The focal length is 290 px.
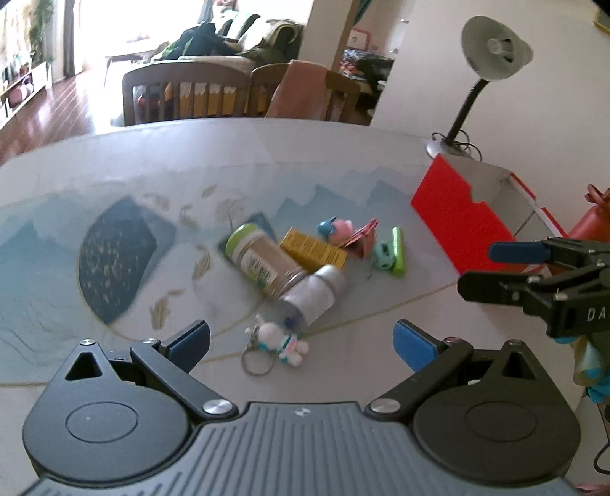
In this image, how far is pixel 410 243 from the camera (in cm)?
39.9

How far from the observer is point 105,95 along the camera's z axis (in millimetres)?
2214

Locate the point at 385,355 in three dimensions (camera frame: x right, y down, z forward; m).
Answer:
(0.086, 0.104, 0.273)

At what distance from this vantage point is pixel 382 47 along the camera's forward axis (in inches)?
147.61

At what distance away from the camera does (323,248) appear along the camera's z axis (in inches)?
12.17

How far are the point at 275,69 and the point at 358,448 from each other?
1.08 metres

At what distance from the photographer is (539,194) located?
1.985 ft

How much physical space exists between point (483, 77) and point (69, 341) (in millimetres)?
761

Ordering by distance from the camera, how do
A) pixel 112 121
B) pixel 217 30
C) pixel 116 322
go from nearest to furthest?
pixel 116 322 < pixel 112 121 < pixel 217 30

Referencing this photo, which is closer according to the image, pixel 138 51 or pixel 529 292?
pixel 529 292

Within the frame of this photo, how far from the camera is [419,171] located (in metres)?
0.57

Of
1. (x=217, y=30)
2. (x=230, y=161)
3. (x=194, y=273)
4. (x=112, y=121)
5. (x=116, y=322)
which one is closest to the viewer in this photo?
(x=116, y=322)

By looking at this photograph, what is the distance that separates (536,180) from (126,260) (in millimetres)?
964

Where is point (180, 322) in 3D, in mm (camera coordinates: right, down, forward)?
(-115, 64, 249)

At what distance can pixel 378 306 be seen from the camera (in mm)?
313

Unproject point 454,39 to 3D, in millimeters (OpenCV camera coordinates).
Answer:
(548, -774, 699)

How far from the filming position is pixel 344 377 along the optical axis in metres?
0.25

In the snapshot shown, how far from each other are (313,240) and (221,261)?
0.10 m

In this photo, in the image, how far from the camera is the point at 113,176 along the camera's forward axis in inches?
14.00

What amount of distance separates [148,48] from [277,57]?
73.19 inches

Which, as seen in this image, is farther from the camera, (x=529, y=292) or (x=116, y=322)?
(x=116, y=322)

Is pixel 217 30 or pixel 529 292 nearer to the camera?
pixel 529 292

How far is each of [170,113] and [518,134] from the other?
75.09 inches
